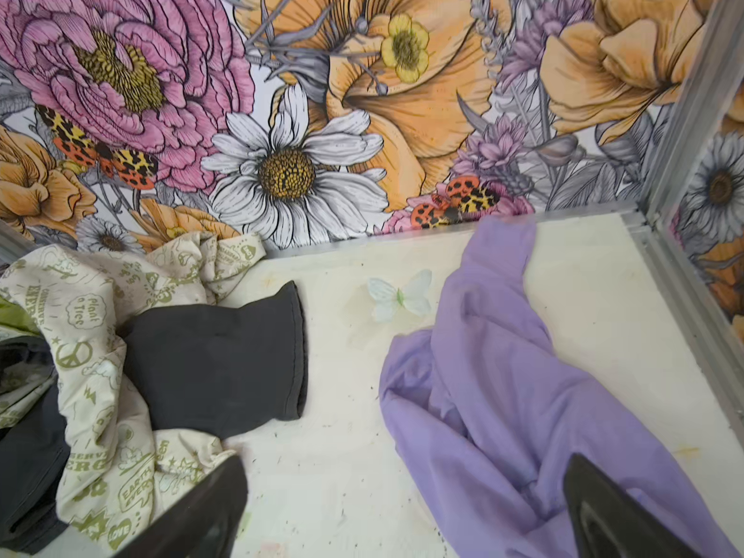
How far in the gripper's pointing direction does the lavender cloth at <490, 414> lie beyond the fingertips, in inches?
6.4in
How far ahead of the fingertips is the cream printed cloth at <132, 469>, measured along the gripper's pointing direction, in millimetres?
183mm
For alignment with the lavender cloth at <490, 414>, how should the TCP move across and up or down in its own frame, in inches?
right 3.4in, down 6.0in
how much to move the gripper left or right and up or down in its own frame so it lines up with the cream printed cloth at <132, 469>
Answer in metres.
left 0.311m, down 0.252m
